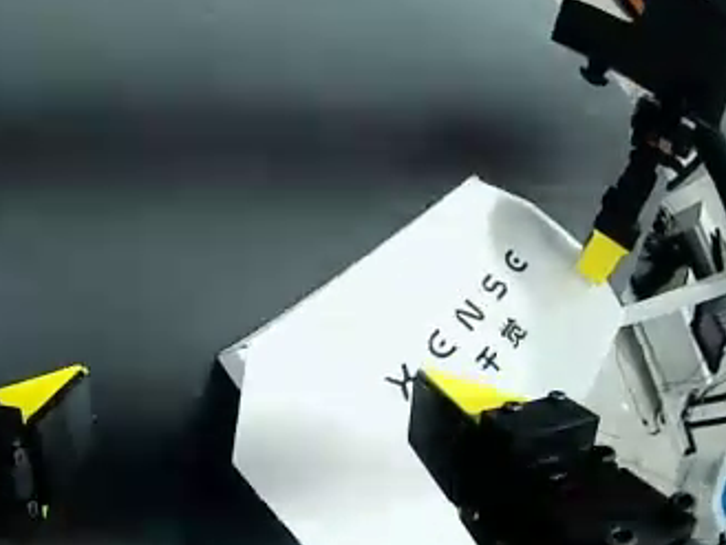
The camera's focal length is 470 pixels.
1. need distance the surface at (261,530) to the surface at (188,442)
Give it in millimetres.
65mm.
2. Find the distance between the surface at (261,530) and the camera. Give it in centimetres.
22.4cm.
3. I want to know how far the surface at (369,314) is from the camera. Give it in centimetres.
23.6cm.
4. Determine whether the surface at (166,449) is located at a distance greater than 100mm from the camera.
Yes.
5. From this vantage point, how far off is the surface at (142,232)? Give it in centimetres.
23.4cm.
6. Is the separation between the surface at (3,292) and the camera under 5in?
No.
